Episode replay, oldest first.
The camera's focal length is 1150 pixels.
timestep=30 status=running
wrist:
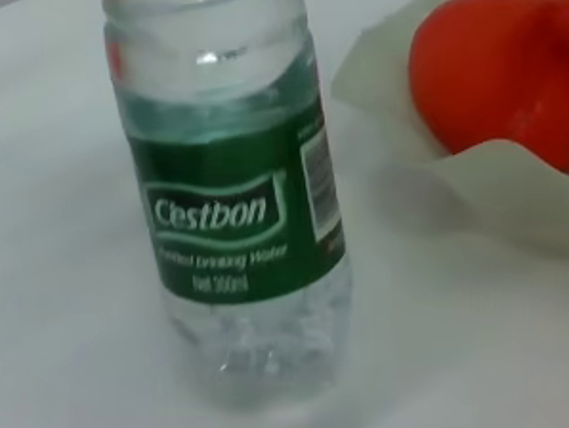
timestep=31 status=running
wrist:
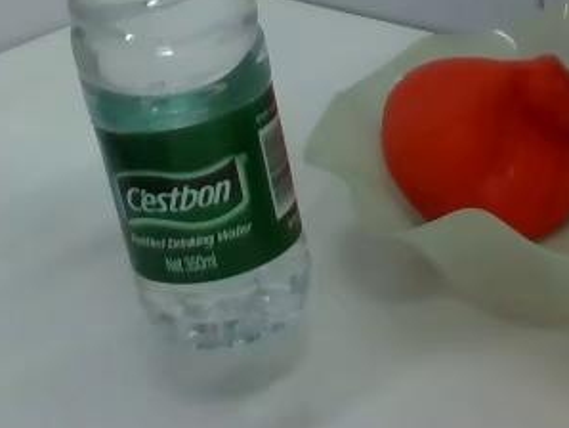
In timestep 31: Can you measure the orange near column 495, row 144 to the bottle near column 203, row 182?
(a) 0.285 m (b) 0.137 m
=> b
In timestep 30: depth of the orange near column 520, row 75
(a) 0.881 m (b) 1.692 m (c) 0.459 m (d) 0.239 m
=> c
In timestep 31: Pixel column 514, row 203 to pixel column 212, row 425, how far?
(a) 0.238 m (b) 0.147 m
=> b
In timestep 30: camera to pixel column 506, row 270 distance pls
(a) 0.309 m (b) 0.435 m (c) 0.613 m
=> b
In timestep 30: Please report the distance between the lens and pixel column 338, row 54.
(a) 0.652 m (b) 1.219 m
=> a
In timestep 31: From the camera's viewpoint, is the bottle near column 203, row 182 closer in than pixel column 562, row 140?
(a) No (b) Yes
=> b
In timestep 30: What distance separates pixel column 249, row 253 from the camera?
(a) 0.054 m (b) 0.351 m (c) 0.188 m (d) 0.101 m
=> b
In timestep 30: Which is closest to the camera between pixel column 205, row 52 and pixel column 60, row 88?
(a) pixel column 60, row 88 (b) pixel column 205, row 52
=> b
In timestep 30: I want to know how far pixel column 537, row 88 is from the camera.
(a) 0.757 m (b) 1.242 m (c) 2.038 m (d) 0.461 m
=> d
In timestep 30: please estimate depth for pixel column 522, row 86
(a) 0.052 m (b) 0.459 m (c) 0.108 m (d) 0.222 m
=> b
